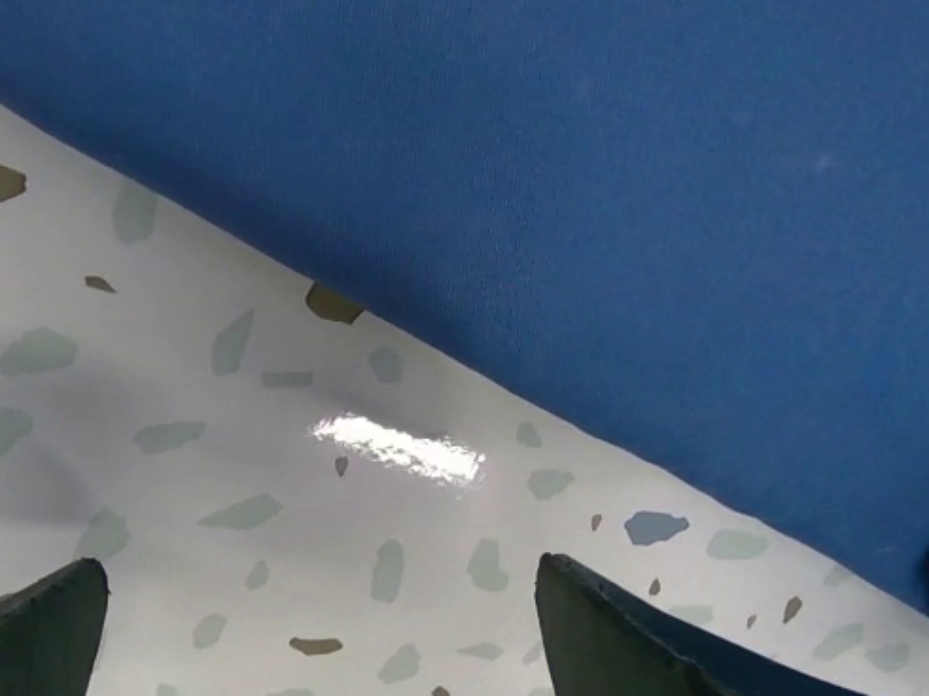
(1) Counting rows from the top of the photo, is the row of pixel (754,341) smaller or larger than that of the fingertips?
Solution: smaller
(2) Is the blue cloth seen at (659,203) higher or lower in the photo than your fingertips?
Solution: higher
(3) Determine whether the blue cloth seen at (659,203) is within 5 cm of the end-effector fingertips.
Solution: no
